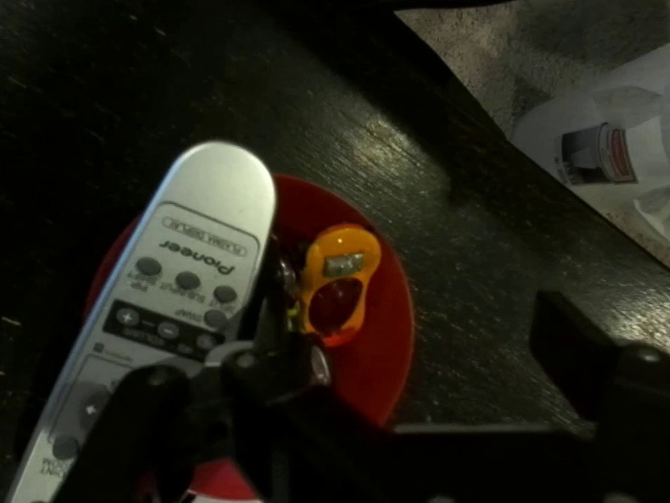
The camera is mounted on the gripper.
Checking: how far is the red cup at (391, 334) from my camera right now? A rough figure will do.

21 cm.

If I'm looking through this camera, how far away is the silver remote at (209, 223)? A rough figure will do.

15 cm.

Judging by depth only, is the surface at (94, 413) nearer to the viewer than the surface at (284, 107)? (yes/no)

Yes.

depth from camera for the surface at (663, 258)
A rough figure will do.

86 cm.

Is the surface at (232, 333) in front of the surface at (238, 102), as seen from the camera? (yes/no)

Yes.

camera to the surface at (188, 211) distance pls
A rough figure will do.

15 cm.

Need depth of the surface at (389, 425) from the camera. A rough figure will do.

25 cm.

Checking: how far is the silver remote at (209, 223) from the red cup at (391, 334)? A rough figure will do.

9 cm.

